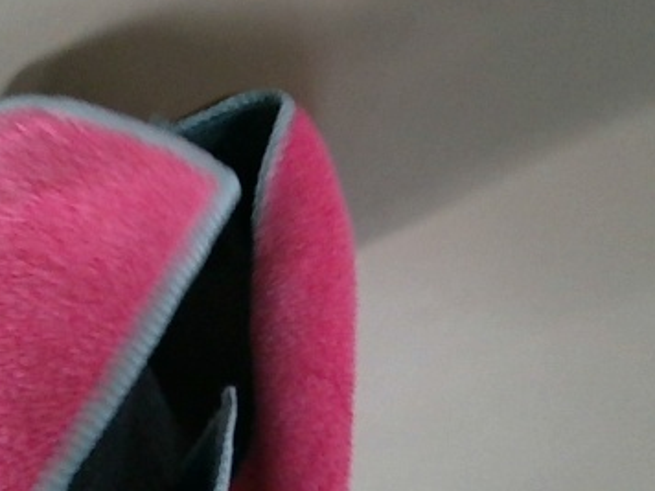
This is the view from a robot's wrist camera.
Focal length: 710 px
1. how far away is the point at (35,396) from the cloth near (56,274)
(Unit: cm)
~3.1 cm.
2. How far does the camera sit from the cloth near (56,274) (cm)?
~17.0 cm.
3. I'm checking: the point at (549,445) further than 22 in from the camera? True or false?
False.
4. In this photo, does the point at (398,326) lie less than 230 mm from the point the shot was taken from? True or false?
False.
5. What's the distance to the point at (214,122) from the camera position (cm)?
~22.9 cm.
